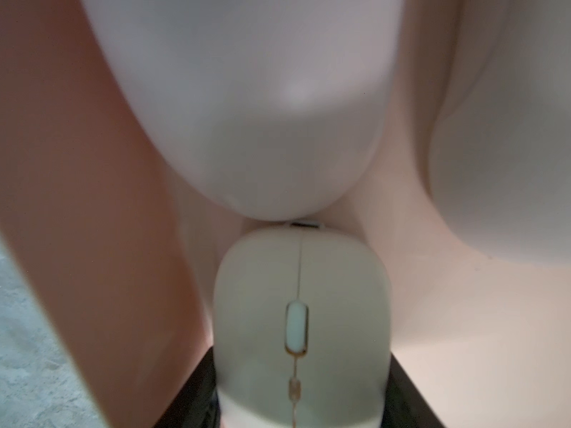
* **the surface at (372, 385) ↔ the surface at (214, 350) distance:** 5 centimetres
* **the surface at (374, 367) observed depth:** 7 centimetres
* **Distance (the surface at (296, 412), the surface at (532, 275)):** 9 centimetres
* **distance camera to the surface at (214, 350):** 7 centimetres
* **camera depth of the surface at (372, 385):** 7 centimetres
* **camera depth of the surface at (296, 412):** 7 centimetres
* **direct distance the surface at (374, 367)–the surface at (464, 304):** 5 centimetres
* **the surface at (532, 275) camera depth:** 7 centimetres
